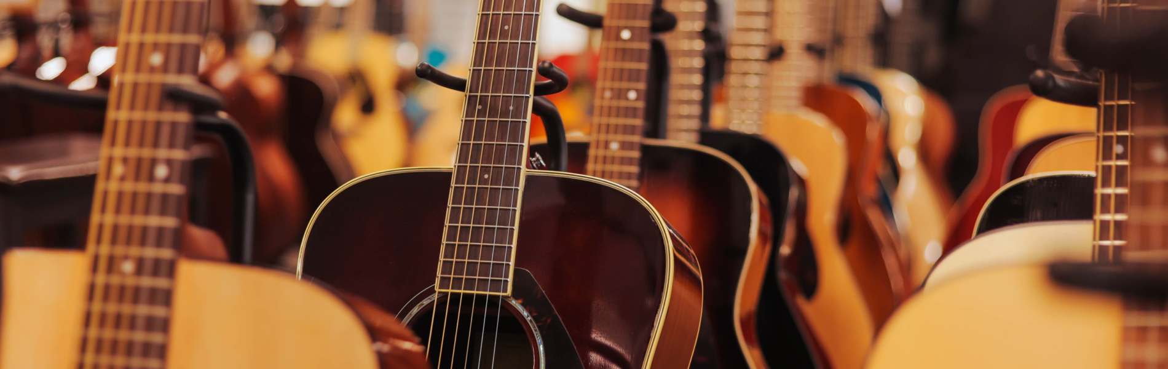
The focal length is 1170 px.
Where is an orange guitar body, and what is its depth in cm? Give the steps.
Location: (857, 203)
Endpoints: (839, 87), (886, 318)
Span in the image = sqrt((886 - 839)^2 + (318 - 87)^2) = 236 px
True span: about 33.9 cm
Depth = focal length * true span / span in the image = 1170 * 33.9 / 236 = 168.1 cm
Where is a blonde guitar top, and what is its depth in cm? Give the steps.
Location: (913, 174)
Endpoints: (895, 71), (923, 279)
Span in the image = sqrt((923 - 895)^2 + (279 - 71)^2) = 210 px
True span: about 37.0 cm
Depth = focal length * true span / span in the image = 1170 * 37.0 / 210 = 206.1 cm
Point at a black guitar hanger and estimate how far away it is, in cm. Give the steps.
Location: (536, 105)
Endpoints: (420, 63), (563, 124)
Span in the image = sqrt((563 - 420)^2 + (124 - 63)^2) = 155 px
True span: about 13.0 cm
Depth = focal length * true span / span in the image = 1170 * 13.0 / 155 = 98.1 cm
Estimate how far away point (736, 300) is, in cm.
110.0
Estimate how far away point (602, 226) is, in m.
0.883
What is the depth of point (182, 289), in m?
0.745
